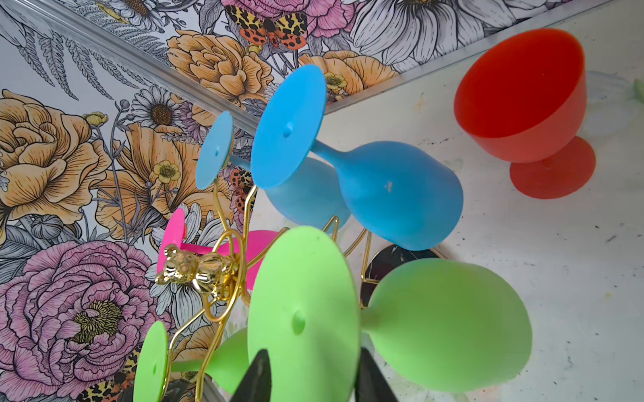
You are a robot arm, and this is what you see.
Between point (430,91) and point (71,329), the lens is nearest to point (430,91).
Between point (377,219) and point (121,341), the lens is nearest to point (377,219).
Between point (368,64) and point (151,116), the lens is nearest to point (368,64).
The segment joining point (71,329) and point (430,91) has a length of 88.3 centimeters.
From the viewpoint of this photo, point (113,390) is 63.2 centimeters away.
